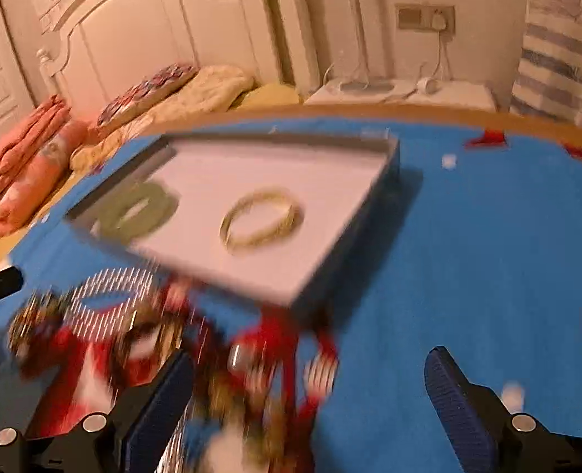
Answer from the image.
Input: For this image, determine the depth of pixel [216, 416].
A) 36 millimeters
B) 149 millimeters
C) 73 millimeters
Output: B
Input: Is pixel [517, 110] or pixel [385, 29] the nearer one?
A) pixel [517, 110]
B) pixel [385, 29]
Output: A
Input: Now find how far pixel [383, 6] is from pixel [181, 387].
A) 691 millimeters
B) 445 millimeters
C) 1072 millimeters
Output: C
